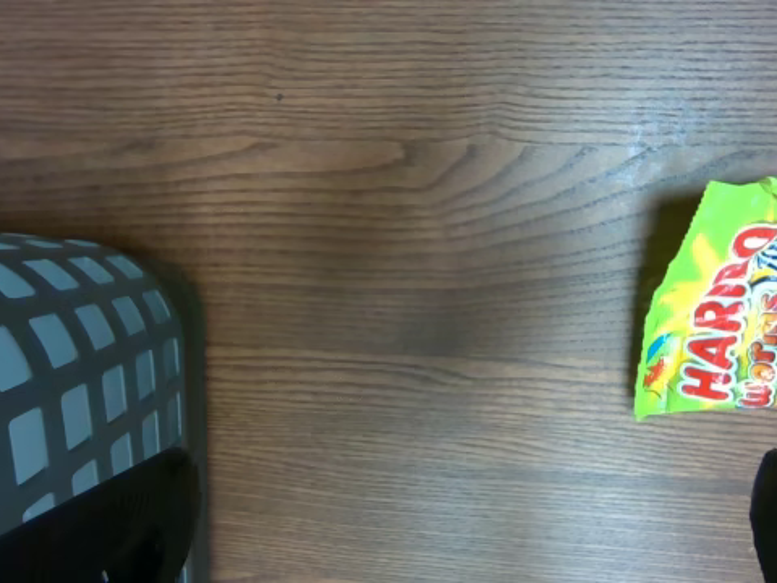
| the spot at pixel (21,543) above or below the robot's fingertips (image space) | below |
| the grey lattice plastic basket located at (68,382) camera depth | 20 centimeters |
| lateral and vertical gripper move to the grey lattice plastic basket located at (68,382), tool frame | left: 15 centimeters and down: 4 centimeters |
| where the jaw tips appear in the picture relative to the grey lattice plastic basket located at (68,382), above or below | below |
